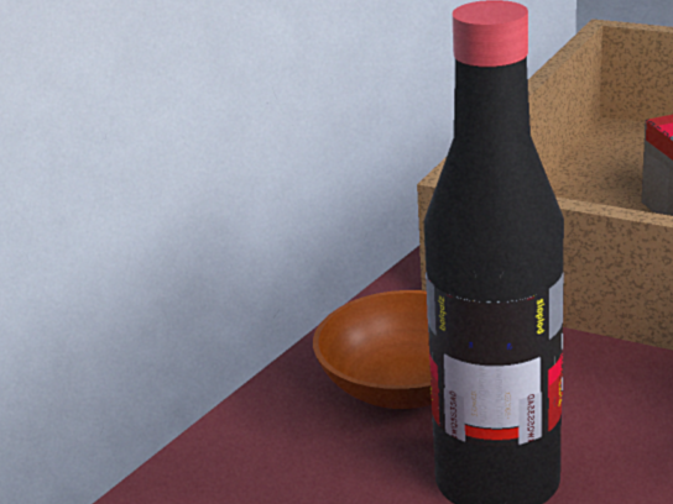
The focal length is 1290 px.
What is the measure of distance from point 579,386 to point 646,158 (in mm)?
212

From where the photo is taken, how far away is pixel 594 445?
63.5cm

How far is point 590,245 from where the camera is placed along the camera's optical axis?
69.8 centimetres

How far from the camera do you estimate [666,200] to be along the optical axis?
0.82 metres

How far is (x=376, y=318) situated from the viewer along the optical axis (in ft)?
2.36

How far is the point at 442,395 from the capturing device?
58.0 centimetres

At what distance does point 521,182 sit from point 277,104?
66.9cm

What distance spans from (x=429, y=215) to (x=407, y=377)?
0.17m

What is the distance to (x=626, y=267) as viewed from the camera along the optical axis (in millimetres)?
693

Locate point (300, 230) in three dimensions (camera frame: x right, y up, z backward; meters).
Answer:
(-0.035, 0.021, -1.248)

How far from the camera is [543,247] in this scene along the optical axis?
53.4 cm

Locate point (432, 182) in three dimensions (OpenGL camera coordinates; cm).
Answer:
(5.5, 4.0, -73.7)

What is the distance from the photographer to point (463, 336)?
1.814 ft

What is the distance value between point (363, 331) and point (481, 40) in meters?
0.25

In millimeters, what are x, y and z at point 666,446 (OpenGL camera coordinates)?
(161, -95, -630)

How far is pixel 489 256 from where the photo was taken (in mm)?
529
